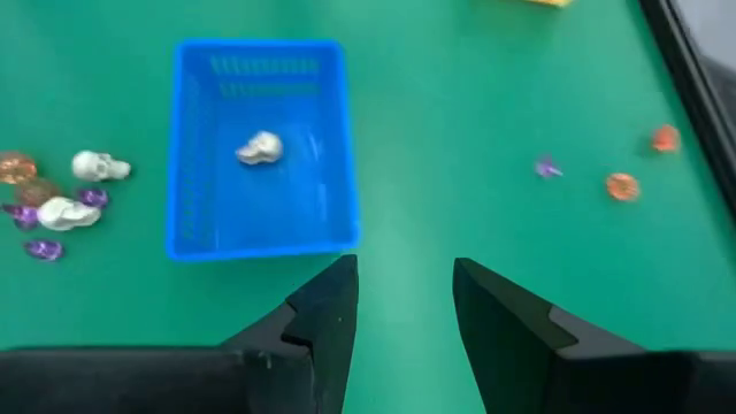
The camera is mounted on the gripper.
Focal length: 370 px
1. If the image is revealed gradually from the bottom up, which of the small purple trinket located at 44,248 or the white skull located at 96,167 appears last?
the white skull
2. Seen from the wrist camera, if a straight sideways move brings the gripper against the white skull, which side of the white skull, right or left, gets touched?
right
